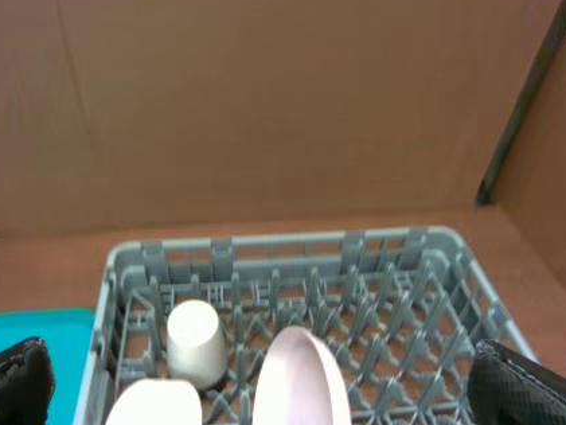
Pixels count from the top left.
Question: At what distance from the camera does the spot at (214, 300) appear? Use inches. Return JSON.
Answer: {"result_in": 24.8}

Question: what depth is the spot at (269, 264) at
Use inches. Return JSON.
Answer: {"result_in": 24.6}

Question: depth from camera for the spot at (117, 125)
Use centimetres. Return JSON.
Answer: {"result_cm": 60.9}

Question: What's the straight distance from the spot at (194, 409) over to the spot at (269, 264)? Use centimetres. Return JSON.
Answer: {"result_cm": 24.3}

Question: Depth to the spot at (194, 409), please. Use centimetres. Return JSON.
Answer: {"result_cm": 42.2}

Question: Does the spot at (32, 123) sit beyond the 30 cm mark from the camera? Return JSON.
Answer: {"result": true}

